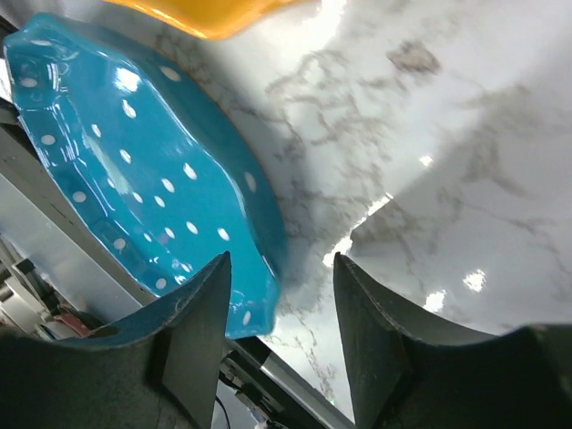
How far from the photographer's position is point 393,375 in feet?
0.228

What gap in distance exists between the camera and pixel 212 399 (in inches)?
4.40

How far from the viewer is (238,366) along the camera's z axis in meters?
0.315

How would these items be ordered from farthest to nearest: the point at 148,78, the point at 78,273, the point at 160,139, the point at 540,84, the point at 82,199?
the point at 78,273 > the point at 82,199 > the point at 160,139 > the point at 148,78 > the point at 540,84

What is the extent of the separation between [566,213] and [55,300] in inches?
38.48

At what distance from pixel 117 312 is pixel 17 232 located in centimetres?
26.6

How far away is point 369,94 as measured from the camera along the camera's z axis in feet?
0.345

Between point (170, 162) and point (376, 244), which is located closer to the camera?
point (376, 244)

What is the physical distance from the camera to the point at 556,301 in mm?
109

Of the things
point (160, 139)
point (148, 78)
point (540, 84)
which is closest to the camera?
point (540, 84)

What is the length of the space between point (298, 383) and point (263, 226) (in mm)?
201

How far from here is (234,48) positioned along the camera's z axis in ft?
0.405

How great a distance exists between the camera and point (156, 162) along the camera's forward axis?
0.182m

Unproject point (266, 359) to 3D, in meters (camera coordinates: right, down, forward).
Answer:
(-0.016, 0.121, 0.298)

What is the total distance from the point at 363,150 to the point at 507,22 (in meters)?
0.051

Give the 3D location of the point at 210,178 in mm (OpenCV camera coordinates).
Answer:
(-34, -16, 162)

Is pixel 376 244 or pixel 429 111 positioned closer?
pixel 429 111

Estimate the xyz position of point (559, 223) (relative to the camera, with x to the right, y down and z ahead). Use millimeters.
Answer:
(74, 2, 95)

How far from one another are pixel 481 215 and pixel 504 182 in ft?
0.044

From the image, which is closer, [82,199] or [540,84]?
[540,84]

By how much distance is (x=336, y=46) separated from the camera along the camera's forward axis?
0.102m

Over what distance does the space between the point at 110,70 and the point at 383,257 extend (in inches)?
5.65

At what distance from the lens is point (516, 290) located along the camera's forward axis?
0.115 meters
